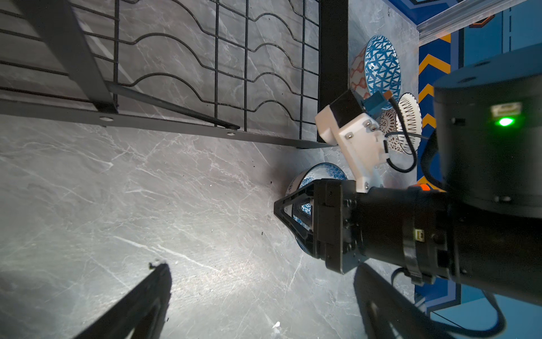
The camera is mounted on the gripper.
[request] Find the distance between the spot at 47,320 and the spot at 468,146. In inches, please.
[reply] 12.7
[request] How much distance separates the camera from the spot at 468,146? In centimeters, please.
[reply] 8.9
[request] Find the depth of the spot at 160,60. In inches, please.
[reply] 8.0
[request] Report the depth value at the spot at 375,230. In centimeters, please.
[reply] 14.5
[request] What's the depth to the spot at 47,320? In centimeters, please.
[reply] 16.4
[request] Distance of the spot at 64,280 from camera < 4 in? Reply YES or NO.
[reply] NO.
